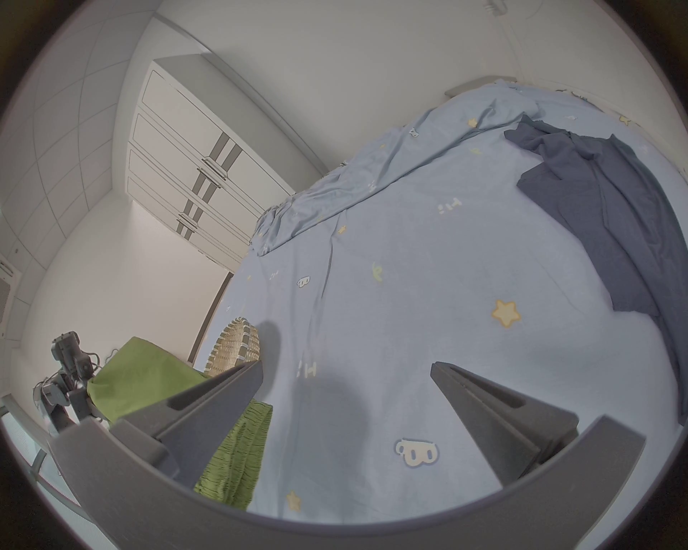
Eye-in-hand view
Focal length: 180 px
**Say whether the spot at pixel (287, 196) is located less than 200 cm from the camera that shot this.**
Yes

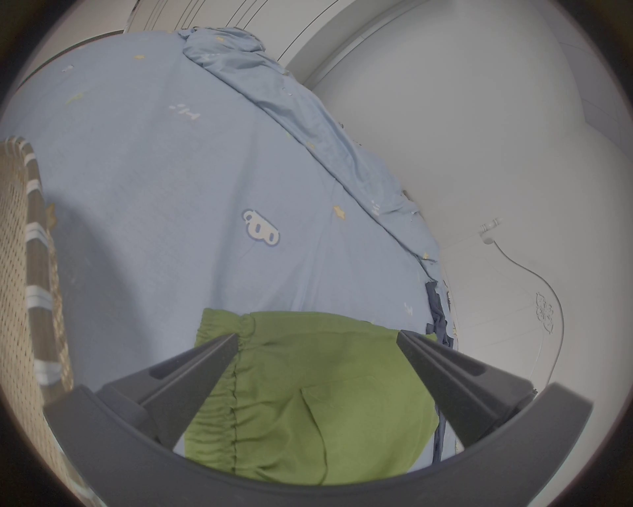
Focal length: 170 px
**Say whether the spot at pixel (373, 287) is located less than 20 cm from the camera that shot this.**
No

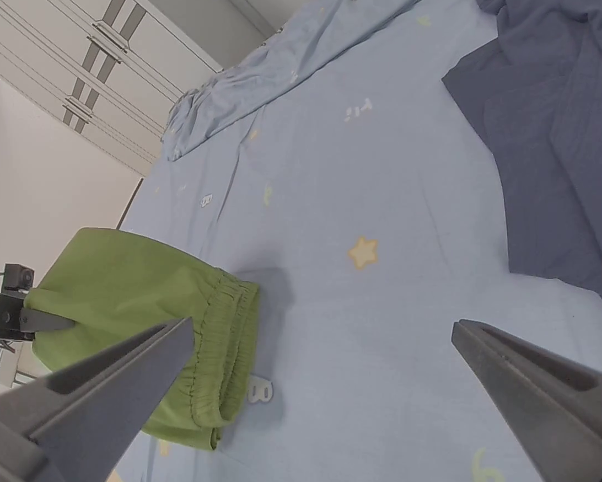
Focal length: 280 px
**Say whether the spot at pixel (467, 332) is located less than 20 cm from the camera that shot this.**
Yes

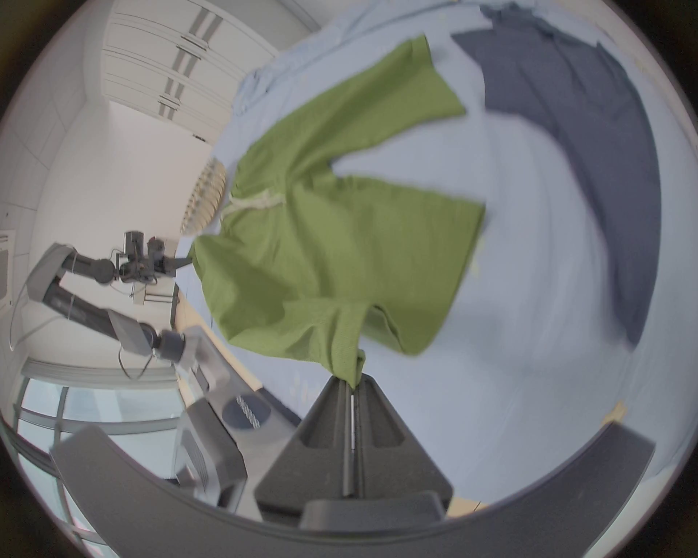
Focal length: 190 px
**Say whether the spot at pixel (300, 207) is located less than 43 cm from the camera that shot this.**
Yes

